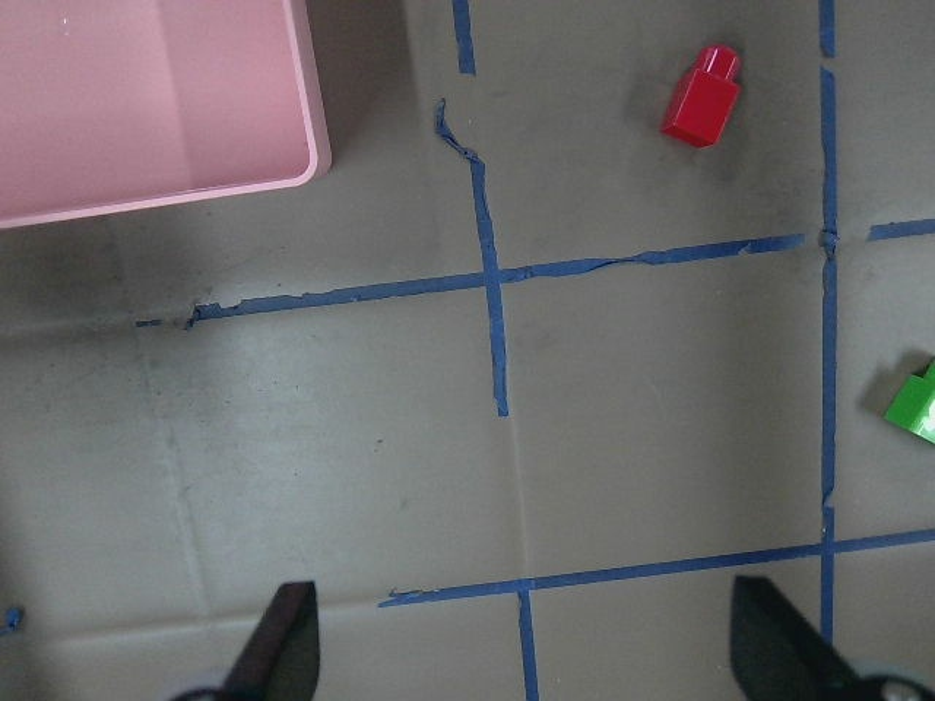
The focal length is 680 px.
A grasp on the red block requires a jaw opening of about 1.4 inches.
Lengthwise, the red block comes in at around 2.4 inches.
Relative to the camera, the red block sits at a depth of 16.6 inches.
